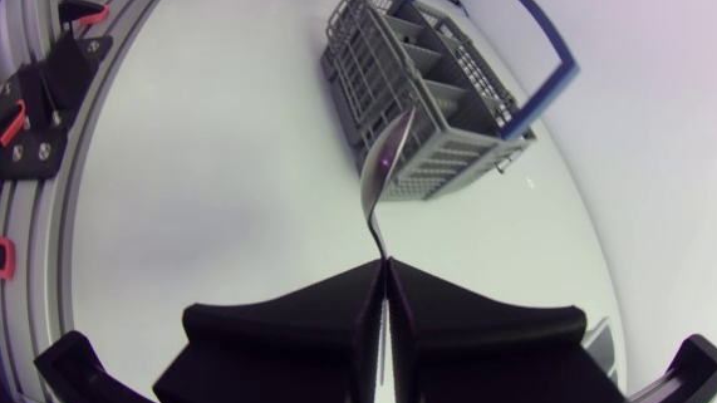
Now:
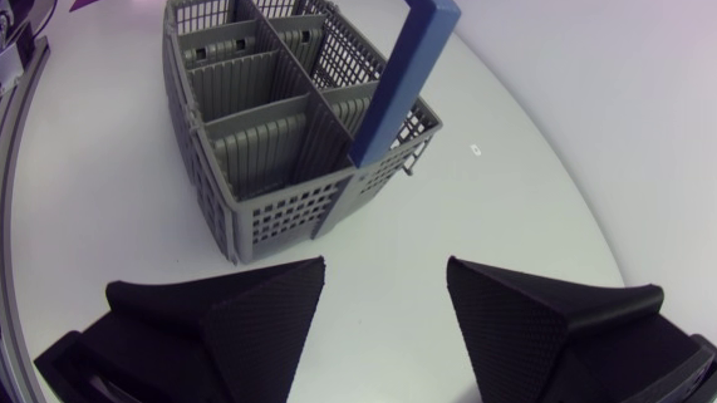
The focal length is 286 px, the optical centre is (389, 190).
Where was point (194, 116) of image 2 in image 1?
[415, 70]
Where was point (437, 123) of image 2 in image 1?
[534, 138]
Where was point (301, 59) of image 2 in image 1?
[440, 70]
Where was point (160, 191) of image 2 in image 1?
[303, 123]
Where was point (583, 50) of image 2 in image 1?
[625, 125]
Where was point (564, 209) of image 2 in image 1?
[587, 253]
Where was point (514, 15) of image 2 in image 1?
[575, 85]
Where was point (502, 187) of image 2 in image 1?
[546, 218]
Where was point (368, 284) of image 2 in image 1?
[453, 248]
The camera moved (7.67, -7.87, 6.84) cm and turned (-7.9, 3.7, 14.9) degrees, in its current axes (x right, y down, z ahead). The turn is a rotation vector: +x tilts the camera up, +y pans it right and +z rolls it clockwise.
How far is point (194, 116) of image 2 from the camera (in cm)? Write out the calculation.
Match in image 1: (415, 70)
Lens distortion: too large to triangulate
Depth by eye ~ 11.8 cm
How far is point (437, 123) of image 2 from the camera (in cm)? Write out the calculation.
Match in image 1: (534, 138)
Lens distortion: too large to triangulate
Depth by eye ~ 19.4 cm
